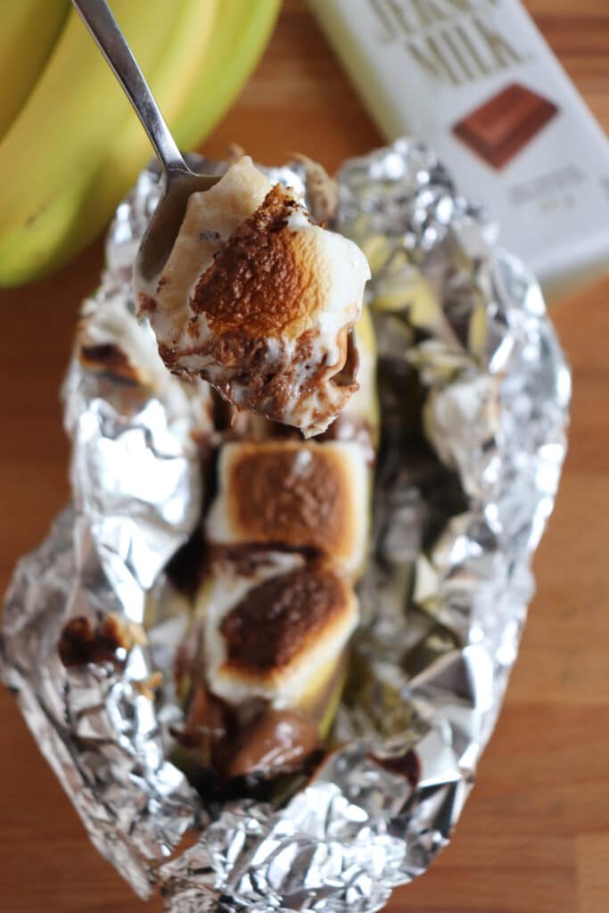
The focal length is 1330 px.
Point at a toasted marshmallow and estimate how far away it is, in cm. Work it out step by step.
Location: (261, 301)
Edges: (212, 189), (318, 432)
Span in pixels = sqrt((318 - 212)^2 + (432 - 189)^2) = 265 px
Physical span ≈ 5.2 cm
Depth = focal length * physical span / span in pixels = 1330 * 5.2 / 265 = 26.1 cm
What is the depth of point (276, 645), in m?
0.326
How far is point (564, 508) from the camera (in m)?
0.379
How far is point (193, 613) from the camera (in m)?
0.346
